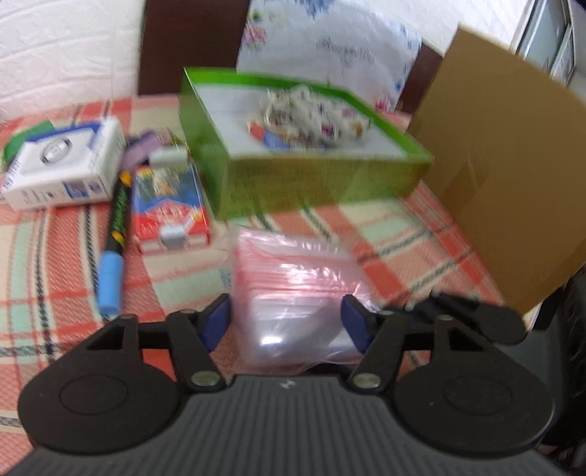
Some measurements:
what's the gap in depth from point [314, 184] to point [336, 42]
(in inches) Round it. By about 8 in.
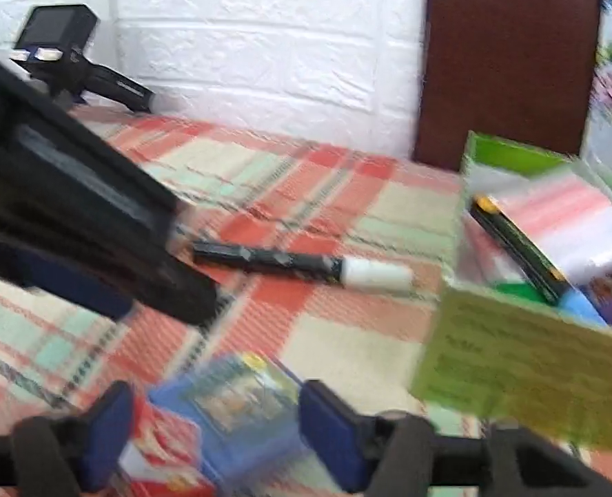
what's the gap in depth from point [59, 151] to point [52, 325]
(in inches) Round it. By about 7 in.
